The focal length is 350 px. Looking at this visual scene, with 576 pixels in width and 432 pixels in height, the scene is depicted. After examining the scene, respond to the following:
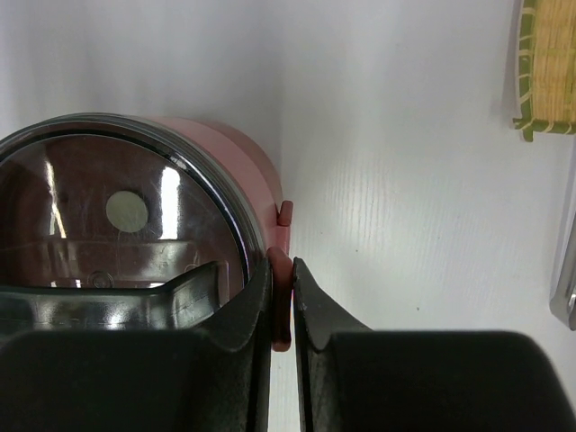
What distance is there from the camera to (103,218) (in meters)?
0.169

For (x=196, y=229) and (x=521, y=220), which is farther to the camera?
(x=521, y=220)

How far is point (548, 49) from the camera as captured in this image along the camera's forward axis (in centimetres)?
27.3

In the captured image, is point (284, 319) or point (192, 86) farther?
point (192, 86)

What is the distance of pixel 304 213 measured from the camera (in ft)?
1.076

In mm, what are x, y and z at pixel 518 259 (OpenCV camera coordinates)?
(219, 40, 329)

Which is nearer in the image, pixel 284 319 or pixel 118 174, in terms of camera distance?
pixel 284 319

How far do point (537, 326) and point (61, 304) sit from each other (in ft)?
1.326

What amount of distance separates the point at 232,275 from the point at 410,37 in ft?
0.812

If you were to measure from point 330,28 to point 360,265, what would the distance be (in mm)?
210

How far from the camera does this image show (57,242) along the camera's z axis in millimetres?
171

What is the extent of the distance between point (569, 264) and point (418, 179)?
16.8cm

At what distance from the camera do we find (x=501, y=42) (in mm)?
282

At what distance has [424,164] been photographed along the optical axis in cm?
31.0

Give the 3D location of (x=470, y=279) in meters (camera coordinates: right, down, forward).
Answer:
(0.177, 0.060, 0.336)

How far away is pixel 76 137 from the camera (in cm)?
15.7

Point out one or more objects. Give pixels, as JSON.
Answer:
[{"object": "see-through lid", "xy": [81, 171]}]

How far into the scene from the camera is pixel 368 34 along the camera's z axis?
0.939 feet
